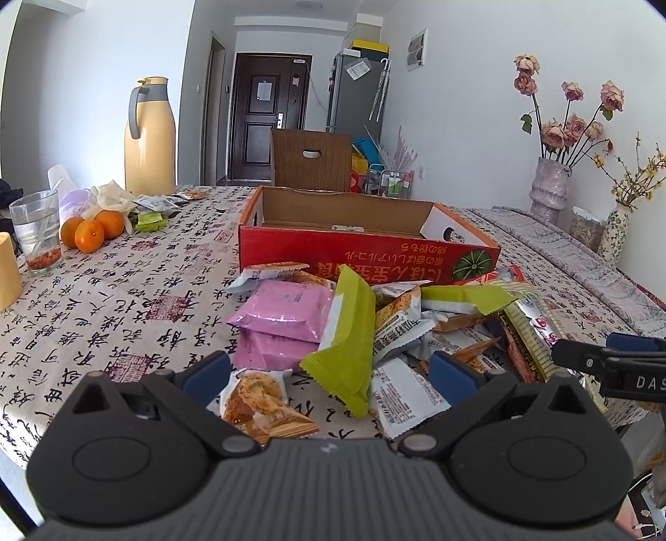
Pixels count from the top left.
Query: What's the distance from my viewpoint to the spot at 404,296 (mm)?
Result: roughly 276 mm
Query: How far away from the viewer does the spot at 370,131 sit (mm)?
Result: roughly 3061 mm
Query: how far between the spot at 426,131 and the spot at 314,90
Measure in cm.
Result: roughly 308.4 cm
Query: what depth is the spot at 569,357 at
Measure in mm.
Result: roughly 158 mm
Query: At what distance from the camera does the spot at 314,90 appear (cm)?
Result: roughly 425.6 cm
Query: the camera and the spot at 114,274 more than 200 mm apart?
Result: yes
